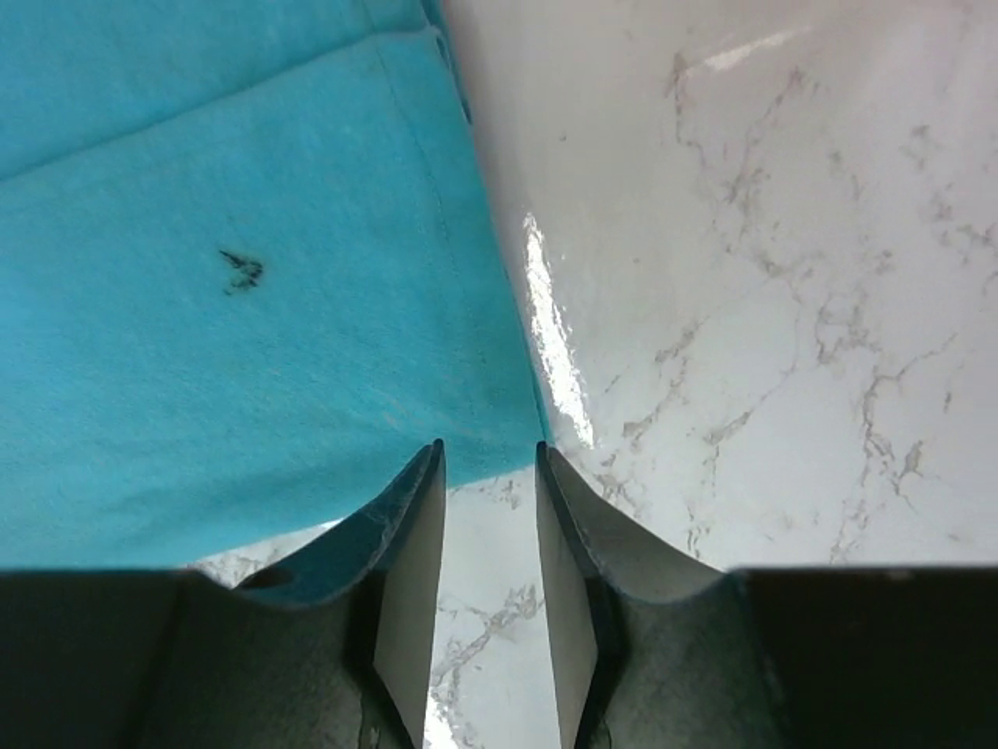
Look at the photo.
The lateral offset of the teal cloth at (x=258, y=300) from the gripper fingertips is 6.2 centimetres to the left.
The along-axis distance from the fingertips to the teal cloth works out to 4.1 centimetres.
